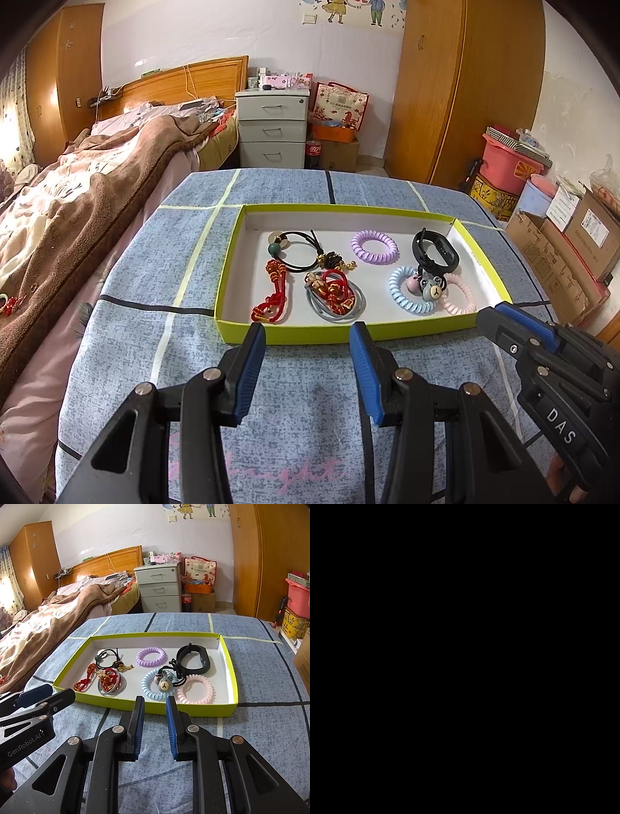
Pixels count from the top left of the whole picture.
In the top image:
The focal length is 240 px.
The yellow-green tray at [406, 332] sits 0.17 meters from the camera.
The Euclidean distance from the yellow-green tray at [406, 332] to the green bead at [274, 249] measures 0.15 meters.
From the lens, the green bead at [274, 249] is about 0.24 meters away.
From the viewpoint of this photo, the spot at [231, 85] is 1.20 meters away.
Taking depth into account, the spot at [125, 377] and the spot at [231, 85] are 1.72 meters apart.
